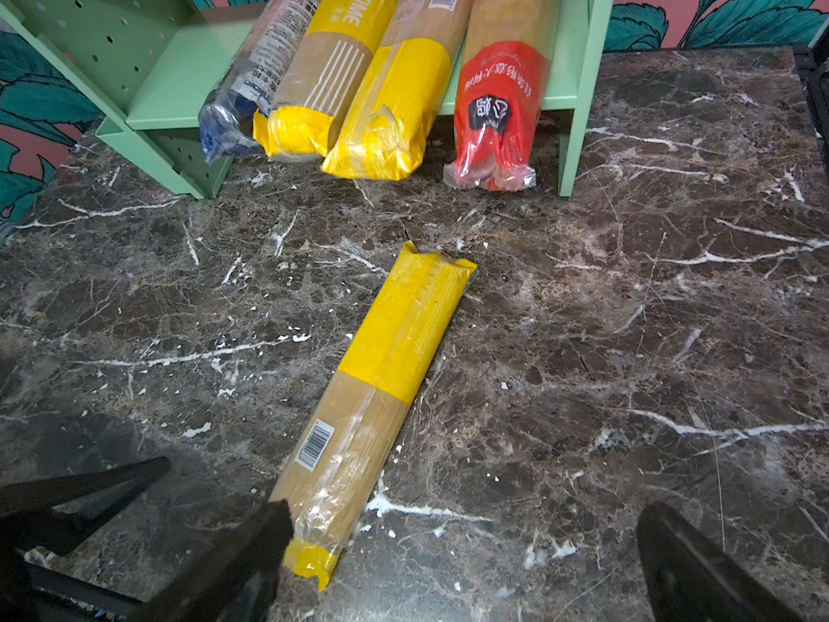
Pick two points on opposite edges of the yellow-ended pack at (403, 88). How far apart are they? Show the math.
Real span: about 7.0 cm
Edges: (367, 71), (440, 105)
Span in the image = sqrt((440 - 367)^2 + (105 - 71)^2) = 81 px
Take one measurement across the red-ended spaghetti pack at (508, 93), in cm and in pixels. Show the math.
Real span: about 6.7 cm
Edges: (458, 86), (542, 98)
Span in the image = sqrt((542 - 458)^2 + (98 - 86)^2) = 85 px
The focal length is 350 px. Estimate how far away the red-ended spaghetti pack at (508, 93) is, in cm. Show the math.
Depth = focal length * real span / span in the image = 350 * 6.7 / 85 = 27.6 cm
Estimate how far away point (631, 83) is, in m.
0.474
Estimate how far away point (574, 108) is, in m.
0.310
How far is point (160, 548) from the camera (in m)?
0.327
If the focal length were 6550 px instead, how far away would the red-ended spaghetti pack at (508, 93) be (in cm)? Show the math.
Depth = focal length * real span / span in the image = 6550 * 6.7 / 85 = 516.3 cm
